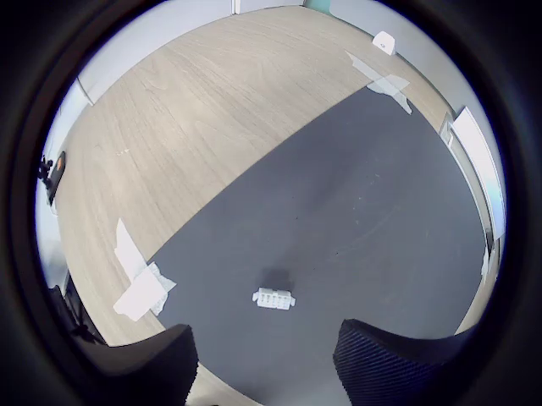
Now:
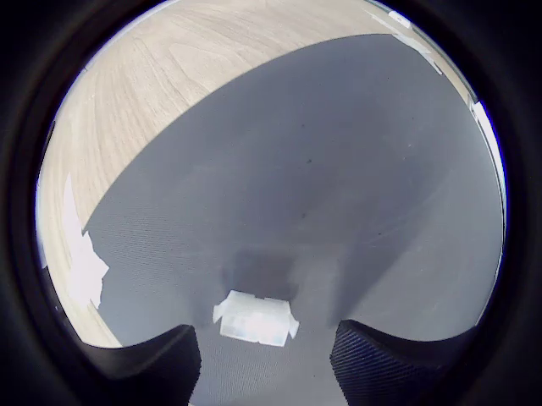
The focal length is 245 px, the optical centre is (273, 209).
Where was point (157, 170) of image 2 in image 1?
[211, 225]
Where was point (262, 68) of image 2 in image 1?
[267, 158]
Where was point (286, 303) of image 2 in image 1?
[289, 292]
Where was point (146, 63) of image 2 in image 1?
[178, 136]
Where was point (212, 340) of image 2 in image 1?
[248, 319]
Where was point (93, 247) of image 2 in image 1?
[160, 272]
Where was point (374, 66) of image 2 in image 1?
[342, 140]
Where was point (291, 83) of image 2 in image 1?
[285, 169]
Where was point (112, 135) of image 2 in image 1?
[167, 197]
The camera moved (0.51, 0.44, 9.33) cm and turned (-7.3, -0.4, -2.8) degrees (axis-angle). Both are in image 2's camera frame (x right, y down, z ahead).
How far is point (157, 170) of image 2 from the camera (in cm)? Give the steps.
In image 1: (211, 225)
Lens distortion: too large to triangulate
Estimated depth ≈ 9.7 cm
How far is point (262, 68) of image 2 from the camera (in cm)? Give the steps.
In image 1: (267, 158)
Lens distortion: too large to triangulate
Estimated depth ≈ 10.4 cm
